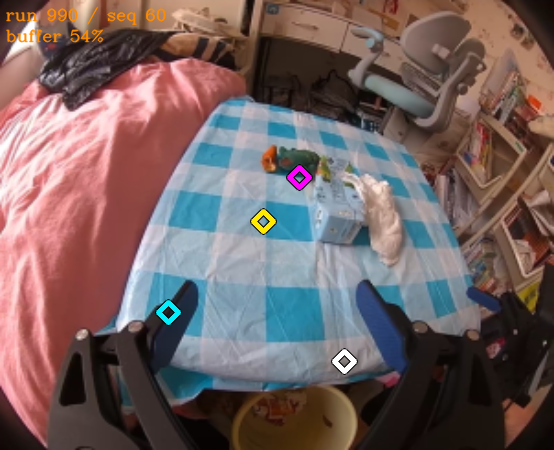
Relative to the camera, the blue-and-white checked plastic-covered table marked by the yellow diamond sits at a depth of 24.5 cm.
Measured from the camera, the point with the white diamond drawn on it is 16.0 cm away.
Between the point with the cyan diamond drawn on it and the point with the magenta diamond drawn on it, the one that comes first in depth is the point with the cyan diamond drawn on it.
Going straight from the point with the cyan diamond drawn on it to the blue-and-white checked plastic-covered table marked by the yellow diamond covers 17.5 cm.
